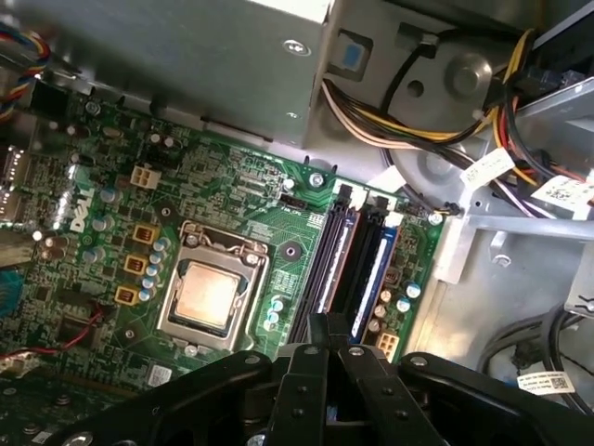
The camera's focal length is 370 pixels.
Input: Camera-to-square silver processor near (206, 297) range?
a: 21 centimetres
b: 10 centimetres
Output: a
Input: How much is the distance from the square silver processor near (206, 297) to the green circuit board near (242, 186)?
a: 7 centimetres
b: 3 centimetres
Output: a
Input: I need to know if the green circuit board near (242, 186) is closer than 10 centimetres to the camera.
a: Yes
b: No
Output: b
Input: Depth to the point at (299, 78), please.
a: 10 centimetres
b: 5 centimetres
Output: a
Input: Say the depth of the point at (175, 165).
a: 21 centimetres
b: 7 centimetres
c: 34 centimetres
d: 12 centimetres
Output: a
